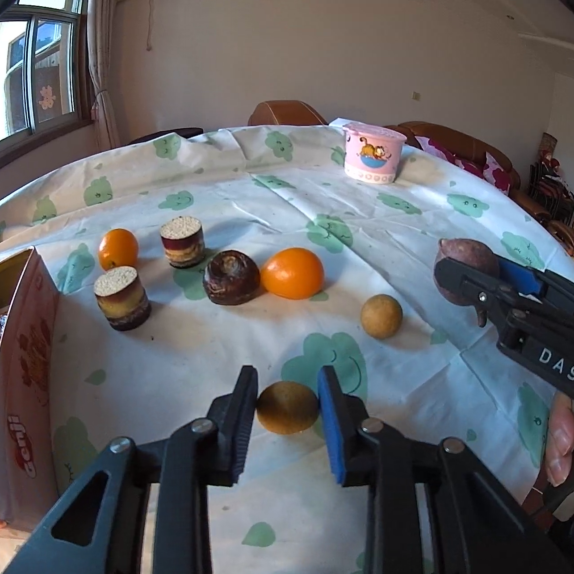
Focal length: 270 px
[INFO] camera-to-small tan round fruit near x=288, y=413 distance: 4.2 in
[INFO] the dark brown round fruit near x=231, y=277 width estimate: 1.4 in
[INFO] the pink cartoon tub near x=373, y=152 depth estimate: 13.5 in
